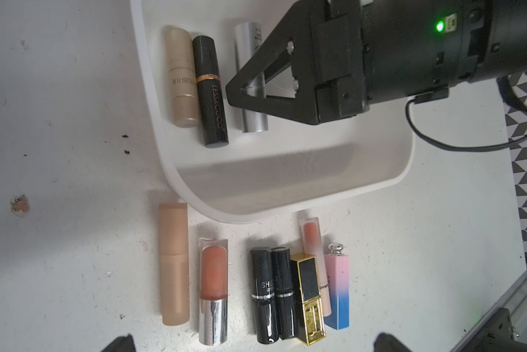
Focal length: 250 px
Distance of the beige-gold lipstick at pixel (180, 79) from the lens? Around 20.4 cm.
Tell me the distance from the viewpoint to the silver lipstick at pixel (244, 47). Roughly 22.0 cm from the viewpoint.
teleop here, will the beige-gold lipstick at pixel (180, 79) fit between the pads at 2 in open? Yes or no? Yes
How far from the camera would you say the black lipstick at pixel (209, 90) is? The black lipstick at pixel (209, 90) sits about 20.7 cm away.
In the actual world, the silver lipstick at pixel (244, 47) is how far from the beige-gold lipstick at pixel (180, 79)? I'd say 6.4 cm.
